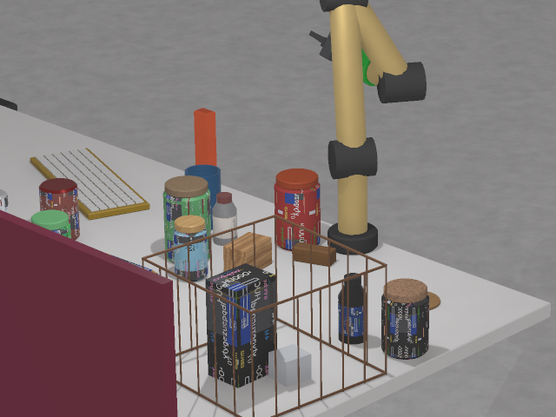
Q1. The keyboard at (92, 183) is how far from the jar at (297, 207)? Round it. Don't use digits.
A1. Fifty-four centimetres

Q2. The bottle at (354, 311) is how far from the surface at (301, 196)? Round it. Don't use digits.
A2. Forty-two centimetres

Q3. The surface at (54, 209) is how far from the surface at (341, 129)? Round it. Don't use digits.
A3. Fifty-eight centimetres

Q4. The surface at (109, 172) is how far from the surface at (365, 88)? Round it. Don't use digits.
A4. Two hundred eighty-five centimetres

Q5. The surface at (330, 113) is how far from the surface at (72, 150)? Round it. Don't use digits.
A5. Two hundred forty-nine centimetres

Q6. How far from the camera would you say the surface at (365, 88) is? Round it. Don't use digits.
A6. Seven hundred thirty-five centimetres

